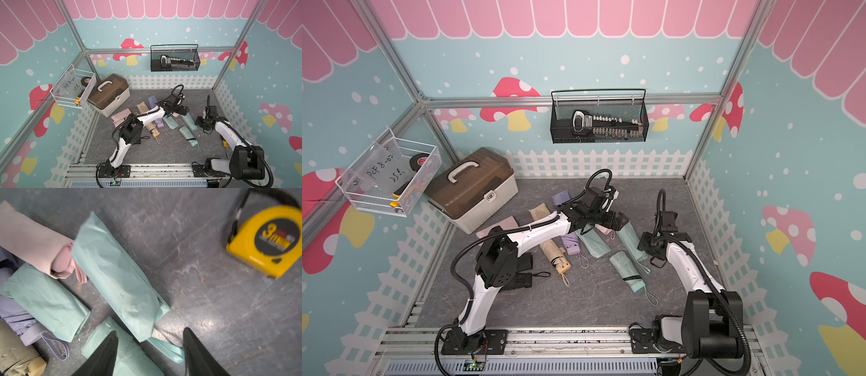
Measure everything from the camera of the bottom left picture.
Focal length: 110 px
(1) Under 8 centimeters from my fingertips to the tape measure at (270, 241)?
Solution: No.
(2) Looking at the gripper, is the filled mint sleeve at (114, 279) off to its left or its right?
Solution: Left.
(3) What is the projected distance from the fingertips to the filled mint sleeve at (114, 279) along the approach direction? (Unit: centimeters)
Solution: 5.9 centimeters.
